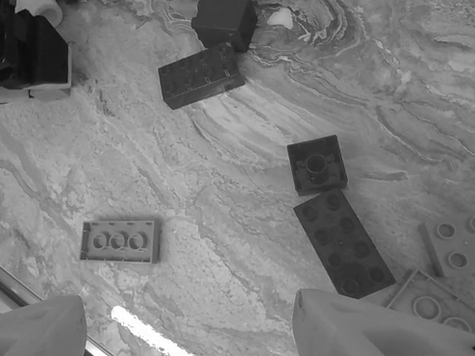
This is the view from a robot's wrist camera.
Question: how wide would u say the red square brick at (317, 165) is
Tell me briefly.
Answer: Probably around 1.2 inches.

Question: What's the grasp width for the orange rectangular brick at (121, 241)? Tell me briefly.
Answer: About 1.3 inches across.

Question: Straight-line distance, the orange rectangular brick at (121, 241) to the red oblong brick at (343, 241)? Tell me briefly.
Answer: Roughly 6.2 inches.

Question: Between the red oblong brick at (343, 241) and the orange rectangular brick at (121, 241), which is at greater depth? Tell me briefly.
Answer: Looks like the orange rectangular brick.

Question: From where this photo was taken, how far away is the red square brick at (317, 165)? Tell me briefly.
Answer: Looks like 9.4 inches.

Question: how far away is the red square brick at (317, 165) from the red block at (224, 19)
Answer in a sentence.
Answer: My estimate is 5.1 inches.

